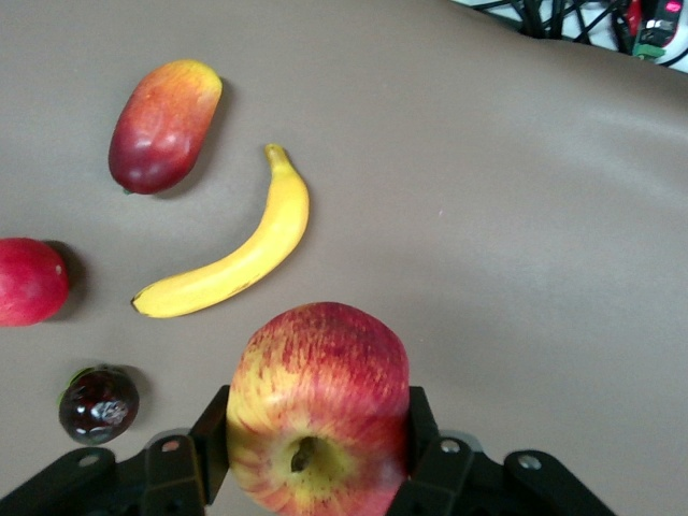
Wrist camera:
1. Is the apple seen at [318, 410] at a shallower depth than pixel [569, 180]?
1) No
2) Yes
2
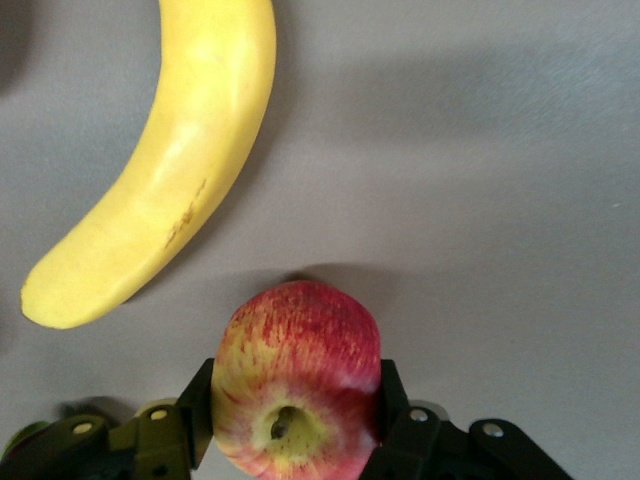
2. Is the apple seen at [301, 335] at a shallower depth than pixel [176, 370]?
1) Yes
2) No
1
